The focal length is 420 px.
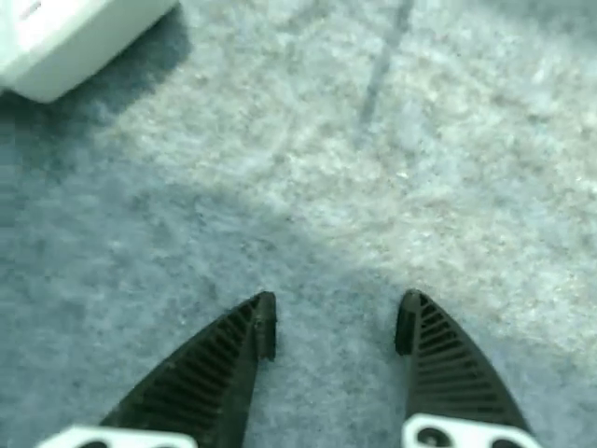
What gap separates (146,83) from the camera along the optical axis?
0.381 ft

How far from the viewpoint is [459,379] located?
8.8 centimetres

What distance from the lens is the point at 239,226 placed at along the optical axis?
118 mm

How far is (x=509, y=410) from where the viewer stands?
80mm

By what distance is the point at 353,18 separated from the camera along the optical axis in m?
0.115

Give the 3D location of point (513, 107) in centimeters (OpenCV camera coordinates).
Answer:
(5.6, -3.2, 11.6)

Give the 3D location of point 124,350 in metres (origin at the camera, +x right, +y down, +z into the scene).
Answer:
(-0.052, 0.035, 0.119)

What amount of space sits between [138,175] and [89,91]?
0.026 m

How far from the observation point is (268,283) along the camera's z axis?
11.9 centimetres

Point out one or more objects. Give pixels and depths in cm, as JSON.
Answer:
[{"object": "white socket", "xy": [64, 37], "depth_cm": 10.0}]

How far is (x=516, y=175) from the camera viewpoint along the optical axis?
116 millimetres

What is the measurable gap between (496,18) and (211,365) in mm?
116

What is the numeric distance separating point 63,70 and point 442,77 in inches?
3.92

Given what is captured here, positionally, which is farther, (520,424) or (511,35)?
(511,35)

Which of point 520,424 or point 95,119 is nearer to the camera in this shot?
point 520,424

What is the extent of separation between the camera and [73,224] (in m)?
0.118
